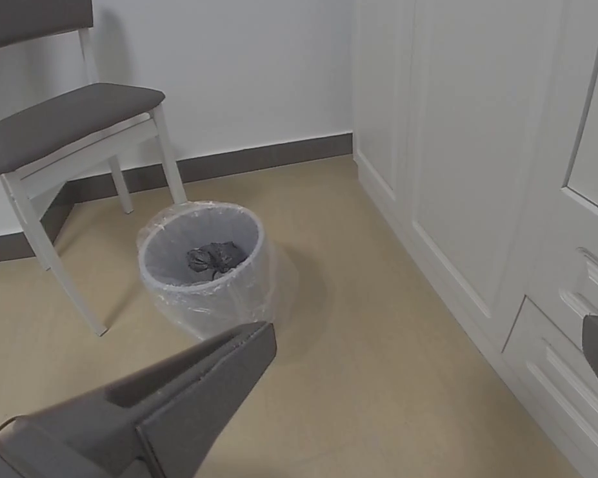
| Distance (point [300, 173], point [454, 444]) (millimetres) | 989 |
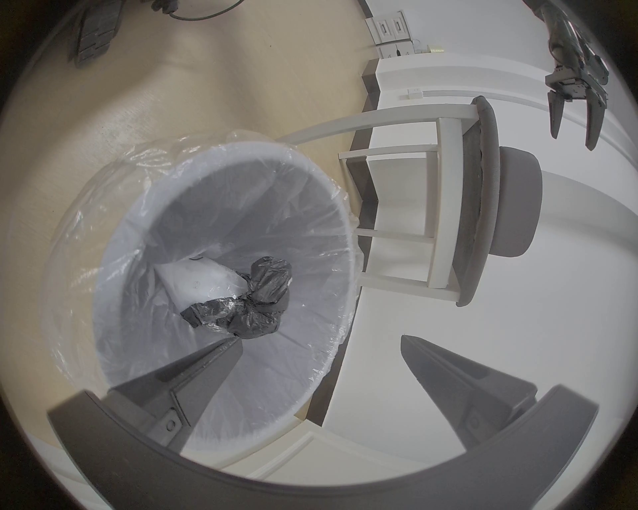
| Distance (point [281, 161], point [365, 189]) (millimetres) | 843 |
